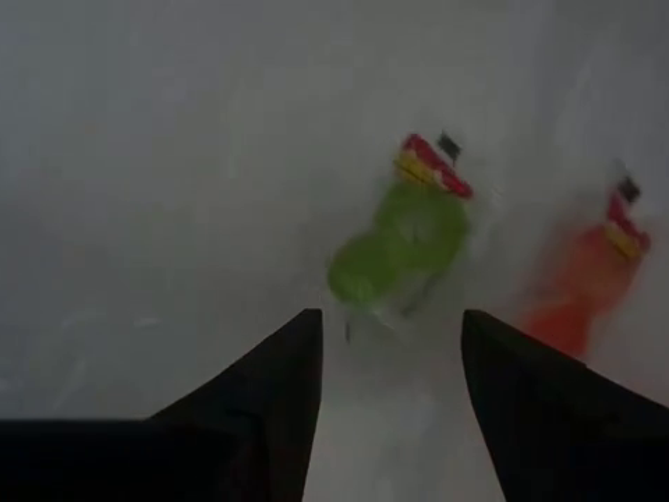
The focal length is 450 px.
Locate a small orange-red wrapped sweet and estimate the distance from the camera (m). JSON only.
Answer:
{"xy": [581, 272], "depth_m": 0.126}

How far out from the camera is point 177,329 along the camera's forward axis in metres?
0.14

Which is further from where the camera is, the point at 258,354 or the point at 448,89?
the point at 448,89

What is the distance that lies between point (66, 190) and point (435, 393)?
0.13 metres

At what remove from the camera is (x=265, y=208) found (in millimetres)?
136

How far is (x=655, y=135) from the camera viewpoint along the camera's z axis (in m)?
0.13

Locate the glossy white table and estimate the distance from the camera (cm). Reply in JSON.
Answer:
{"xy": [116, 166], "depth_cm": 13.8}

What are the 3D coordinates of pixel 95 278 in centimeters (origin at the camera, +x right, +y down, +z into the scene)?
(-7.1, 0.8, 13.8)

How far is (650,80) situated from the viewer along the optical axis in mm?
131

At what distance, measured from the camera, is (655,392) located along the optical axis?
0.13m

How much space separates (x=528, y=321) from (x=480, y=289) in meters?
0.02

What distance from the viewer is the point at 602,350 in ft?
0.43

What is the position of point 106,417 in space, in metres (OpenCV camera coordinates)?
(-0.068, 0.050, 0.137)

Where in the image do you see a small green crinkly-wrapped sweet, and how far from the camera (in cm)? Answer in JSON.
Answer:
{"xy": [400, 251], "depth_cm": 12.8}

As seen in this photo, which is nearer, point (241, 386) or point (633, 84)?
point (241, 386)

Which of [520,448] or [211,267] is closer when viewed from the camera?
[520,448]

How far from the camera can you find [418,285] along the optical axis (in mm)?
131

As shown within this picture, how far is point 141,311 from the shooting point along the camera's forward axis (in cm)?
13.7

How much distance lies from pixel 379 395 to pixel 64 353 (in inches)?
3.75

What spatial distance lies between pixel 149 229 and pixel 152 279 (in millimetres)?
15
